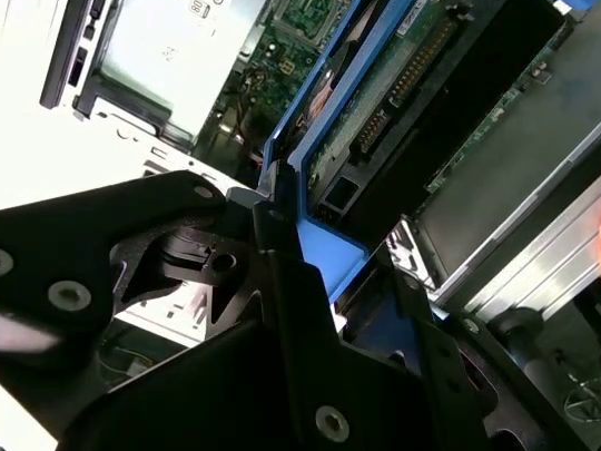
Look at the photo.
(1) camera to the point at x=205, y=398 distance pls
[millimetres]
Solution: Close to 66 mm.
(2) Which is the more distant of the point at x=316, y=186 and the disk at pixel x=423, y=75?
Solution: The point at x=316, y=186 lies farther out.
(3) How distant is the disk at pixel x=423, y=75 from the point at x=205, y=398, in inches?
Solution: Estimated: 3.8 in.
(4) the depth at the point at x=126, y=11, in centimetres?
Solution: Somewhere near 27.2 cm.
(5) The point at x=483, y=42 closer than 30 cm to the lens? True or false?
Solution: true
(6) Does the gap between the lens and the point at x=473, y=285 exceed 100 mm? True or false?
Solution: true
